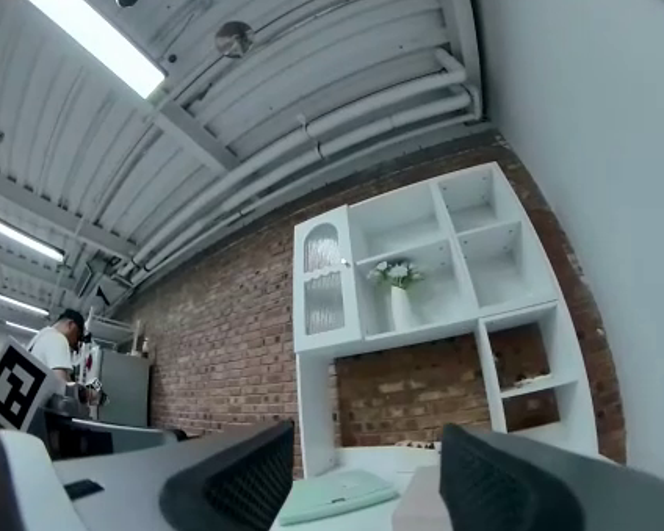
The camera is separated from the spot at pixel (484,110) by 128 cm.
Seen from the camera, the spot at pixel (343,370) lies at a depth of 110 cm.
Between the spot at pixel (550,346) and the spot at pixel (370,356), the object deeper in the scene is the spot at pixel (370,356).
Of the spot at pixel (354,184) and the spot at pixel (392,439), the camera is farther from the spot at pixel (354,184).
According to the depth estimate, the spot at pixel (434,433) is 77 cm from the camera.
